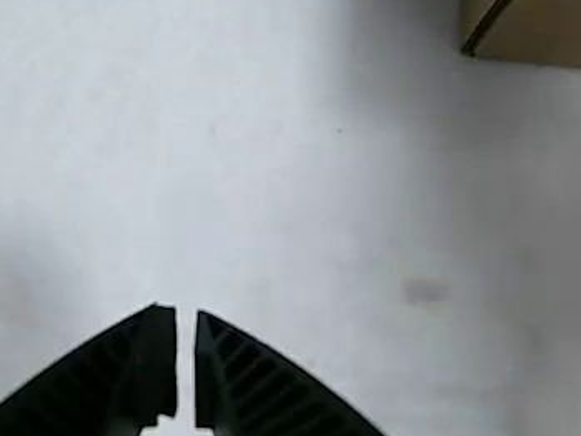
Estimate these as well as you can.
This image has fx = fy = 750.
**Question:** the depth at the point at column 124, row 104? Answer in a sentence.
**Answer:** The point at column 124, row 104 has a depth from the camera of 18.7 cm.

**Question:** What's the depth of the point at column 208, row 52 in this frame? Answer in a sentence.
**Answer:** In camera coordinates, the point at column 208, row 52 has a depth of 19.5 cm.

**Question:** Range to the point at column 418, row 152? Answer in a sentence.
**Answer:** The z-distance from the camera to the point at column 418, row 152 is 19.4 cm.

**Question:** Checking: how far is the point at column 480, row 345 from my camera right now? Answer in a sentence.
**Answer:** The picture puts the point at column 480, row 345 at a depth of 18.2 cm.

**Question:** In this picture, how far from the camera is the point at column 513, row 238? Answer in a sentence.
**Answer:** The distance from the camera to the point at column 513, row 238 is 19.1 cm.

**Question:** Measure how far the point at column 418, row 152 and the point at column 425, row 100 are from each other. Answer in a sentence.
**Answer:** Measured in 3D, the distance from the point at column 418, row 152 to the point at column 425, row 100 is 1.5 cm.

**Question:** What's the range from the camera to the point at column 425, row 100? Answer in a sentence.
**Answer:** The point at column 425, row 100 lies at roughly 19.9 cm from the camera.

